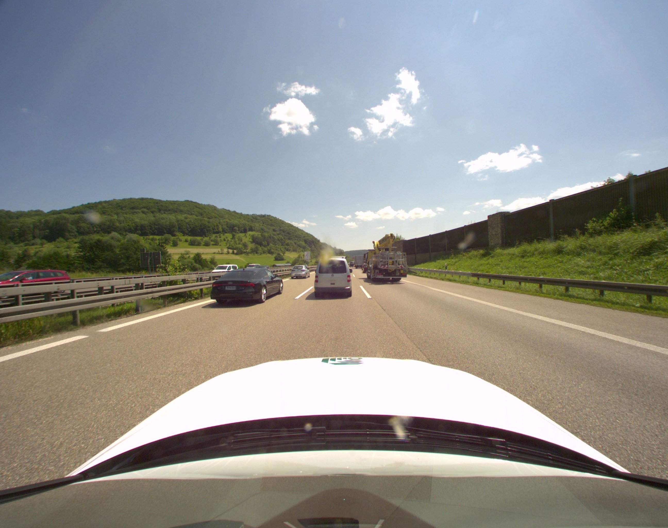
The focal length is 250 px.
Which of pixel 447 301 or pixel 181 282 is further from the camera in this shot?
pixel 181 282

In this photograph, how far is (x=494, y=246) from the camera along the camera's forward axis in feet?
80.6

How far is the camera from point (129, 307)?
9.06 meters

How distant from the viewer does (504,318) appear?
664 cm

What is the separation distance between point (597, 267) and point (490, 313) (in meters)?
9.70

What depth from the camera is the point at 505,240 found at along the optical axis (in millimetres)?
23555

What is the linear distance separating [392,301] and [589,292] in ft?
23.4

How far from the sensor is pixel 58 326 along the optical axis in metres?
6.59

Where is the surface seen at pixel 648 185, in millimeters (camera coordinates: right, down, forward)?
(15738, -3851, 12705)

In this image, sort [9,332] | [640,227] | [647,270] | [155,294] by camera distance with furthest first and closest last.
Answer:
1. [640,227]
2. [647,270]
3. [155,294]
4. [9,332]

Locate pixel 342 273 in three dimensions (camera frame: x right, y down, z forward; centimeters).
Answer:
(16, 46, 1094)

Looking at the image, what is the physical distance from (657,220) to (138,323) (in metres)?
22.2

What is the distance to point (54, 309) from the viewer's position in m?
6.11

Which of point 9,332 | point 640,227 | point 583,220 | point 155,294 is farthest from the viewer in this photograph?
point 583,220

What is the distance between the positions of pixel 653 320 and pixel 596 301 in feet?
8.10

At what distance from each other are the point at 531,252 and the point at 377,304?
50.5ft

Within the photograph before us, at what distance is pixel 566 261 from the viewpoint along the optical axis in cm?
1430

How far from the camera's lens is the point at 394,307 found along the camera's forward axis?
27.7ft

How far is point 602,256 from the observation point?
1259cm

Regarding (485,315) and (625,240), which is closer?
(485,315)

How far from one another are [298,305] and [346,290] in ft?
8.10

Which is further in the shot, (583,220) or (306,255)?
(306,255)

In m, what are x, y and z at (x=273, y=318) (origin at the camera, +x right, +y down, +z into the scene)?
(-1.85, 1.57, 7.09)
